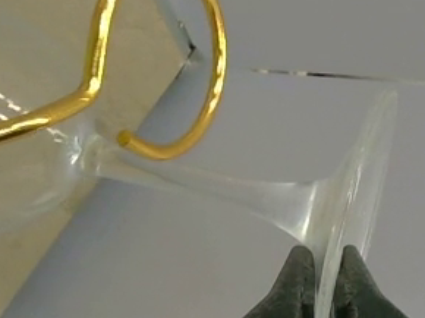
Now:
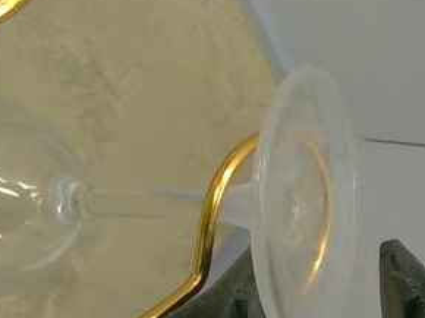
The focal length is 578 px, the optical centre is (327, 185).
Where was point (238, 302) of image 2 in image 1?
on the gripper
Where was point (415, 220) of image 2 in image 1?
[304, 144]
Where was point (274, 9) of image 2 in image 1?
out of view
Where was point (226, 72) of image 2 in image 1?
out of view
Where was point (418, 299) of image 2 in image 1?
on the gripper
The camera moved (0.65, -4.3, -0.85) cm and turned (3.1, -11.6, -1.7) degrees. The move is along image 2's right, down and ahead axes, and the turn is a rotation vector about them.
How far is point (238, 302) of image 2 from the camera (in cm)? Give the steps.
In image 1: it moves with the camera, so can't triangulate
Depth by eye ≈ 10.1 cm
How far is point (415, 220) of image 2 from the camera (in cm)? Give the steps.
In image 1: (304, 144)
Lens distortion: small
With the camera's turn undone = (304, 144) rotated by (-3.1, 11.6, 1.7) degrees = (423, 176)
Disparity in y = 176 - 220 = -44 px
Pixels from centre = 176 - 185 = -9 px
Depth = (focal length × move down - pixels from centre × move ahead) / disparity = (578 × (-4.3) - (-9) × (-0.85)) / (-44) = (-2485.4 - 7.65) / (-44) = -2493.05 / (-44) = 56.7 cm
